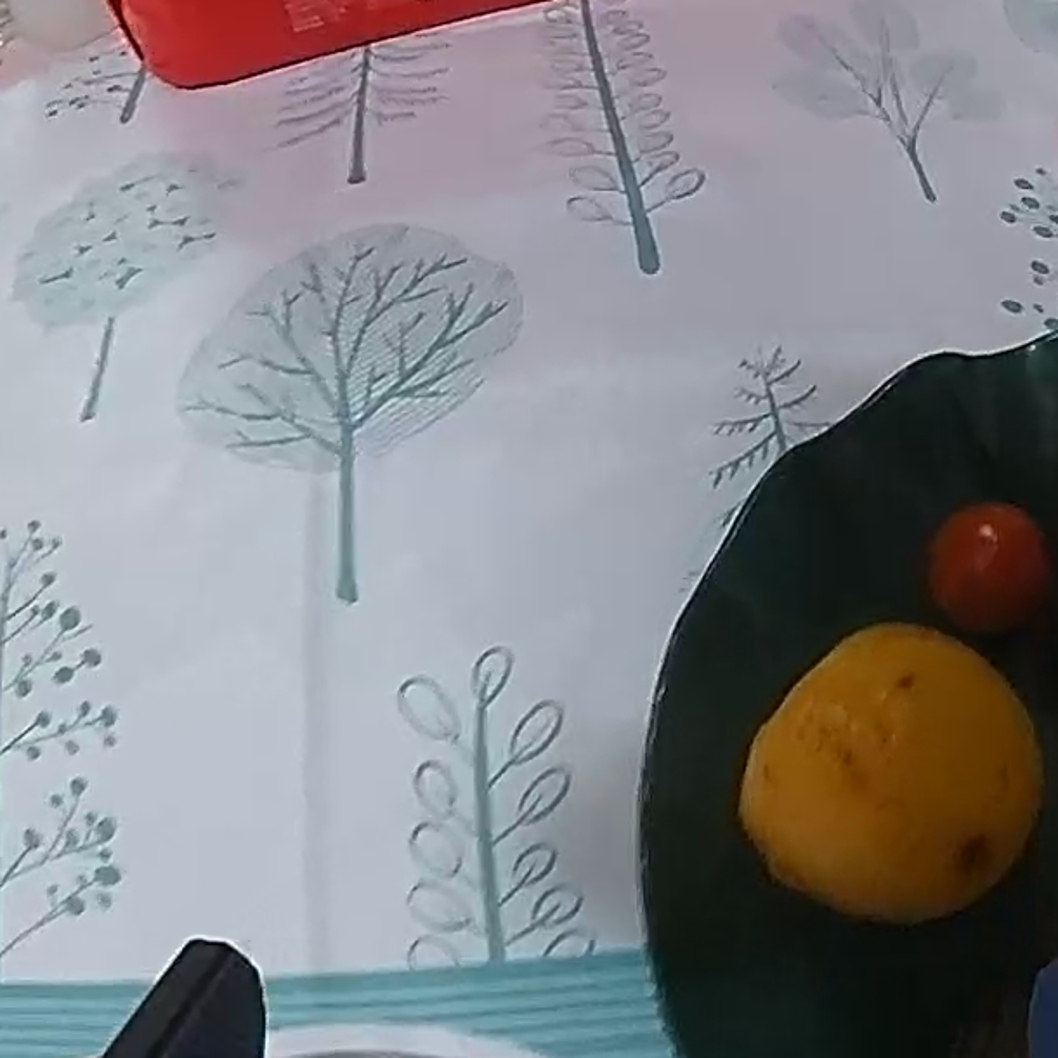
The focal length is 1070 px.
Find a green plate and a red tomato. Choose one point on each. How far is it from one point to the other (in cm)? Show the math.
Green plate: at (809, 1027), depth ≈ 18.8 cm
Red tomato: at (991, 573), depth ≈ 21.1 cm
Offset in the image plane ≈ 9.5 cm
Depth offset = 21.1 - 18.8 = 2.3 cm
Straight-line distance = sqrt(offset in the image plane^2 + depth offset^2) = sqrt(9.5^2 + 2.3^2) = 9.8 cm
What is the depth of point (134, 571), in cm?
25.4
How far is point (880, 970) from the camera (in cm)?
19.8
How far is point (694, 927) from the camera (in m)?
0.19
